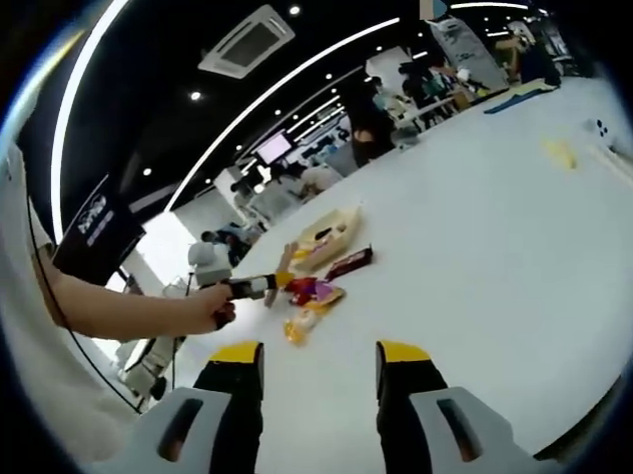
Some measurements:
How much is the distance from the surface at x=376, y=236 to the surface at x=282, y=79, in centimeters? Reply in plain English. The vector from the surface at x=376, y=236 to the surface at x=282, y=79 has a length of 400.5 centimeters.
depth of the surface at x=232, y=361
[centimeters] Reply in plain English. Along the camera's viewing axis, the surface at x=232, y=361 is 7.7 centimeters out.
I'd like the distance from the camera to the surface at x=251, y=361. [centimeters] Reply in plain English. From the viewpoint of this photo, the surface at x=251, y=361 is 8.0 centimeters away.
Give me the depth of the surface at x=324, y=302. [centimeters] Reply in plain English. The distance between the lens and the surface at x=324, y=302 is 28.1 centimeters.
